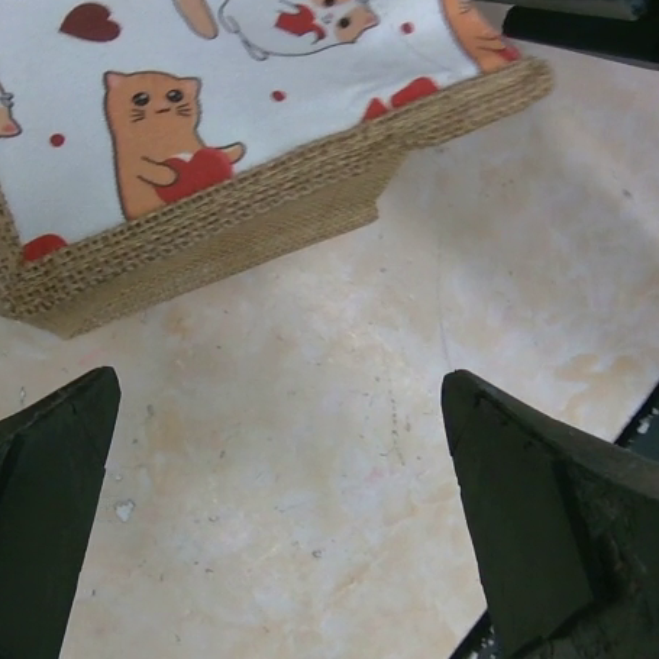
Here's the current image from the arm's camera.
Hey, is the hand aimed at the scratchy bag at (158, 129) to within about 0.032 m?
[A] No [B] Yes
[A] No
After a 0.021 m push forward along its pointing axis, is the end effector still shy of the scratchy bag?
[A] No [B] Yes
[B] Yes
